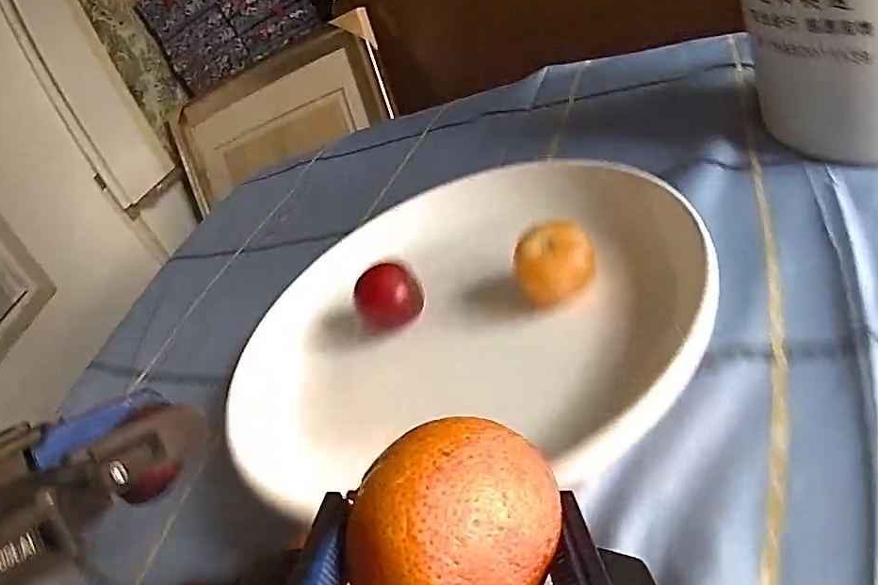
which is nearer, the white oval plate at (580, 376) or the red fruit at (387, 295)
a: the red fruit
b: the white oval plate
=> b
I need the width of the red fruit at (387, 295).
a: 3.6cm
b: 6.5cm
c: 2.0cm
d: 1.1cm
=> a
Where along the depth axis is the orange at (455, 520), counting from the camera?
a: 60.3cm
b: 9.6cm
c: 17.7cm
d: 32.7cm
=> b
